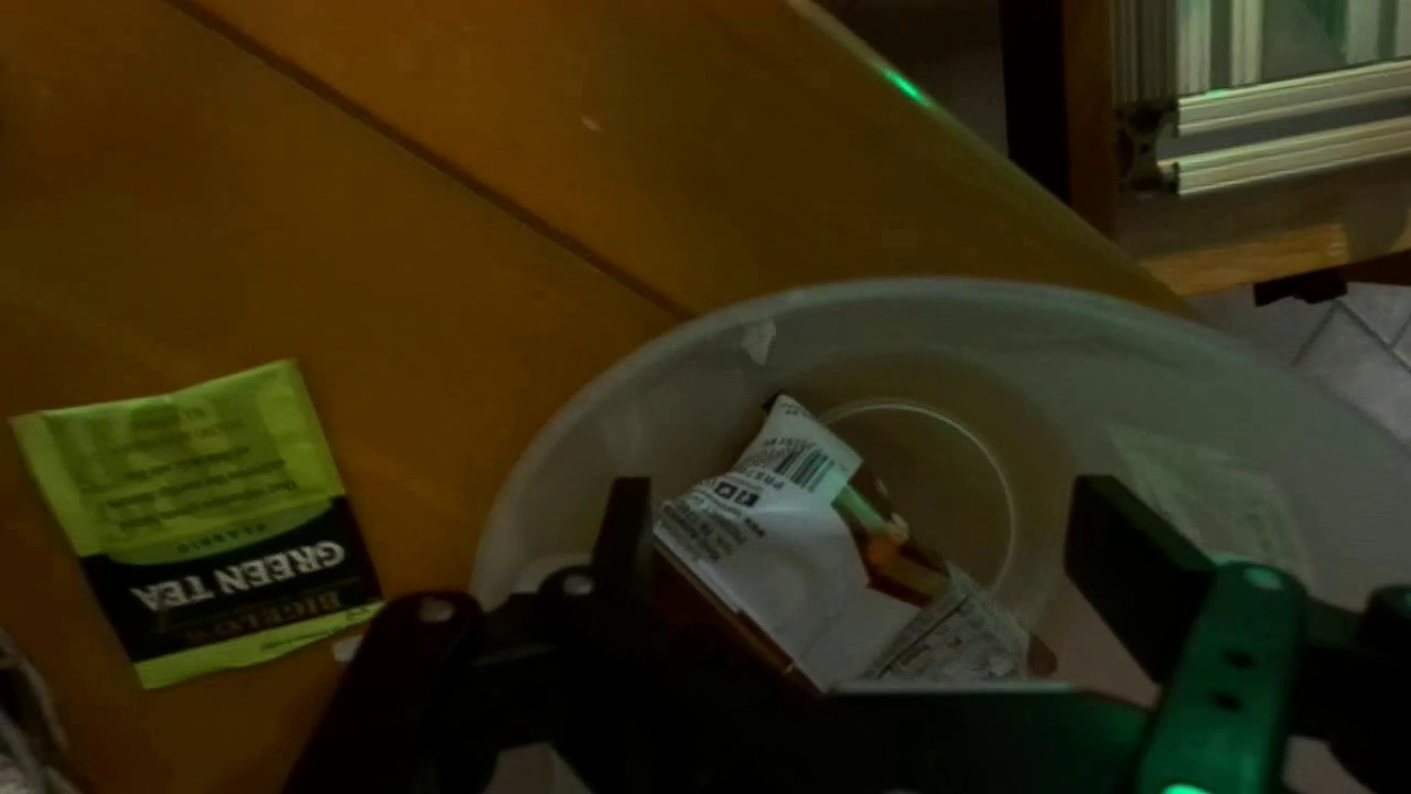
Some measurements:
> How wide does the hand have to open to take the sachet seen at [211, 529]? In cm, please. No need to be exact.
7 centimetres
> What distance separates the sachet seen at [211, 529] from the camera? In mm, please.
208 millimetres
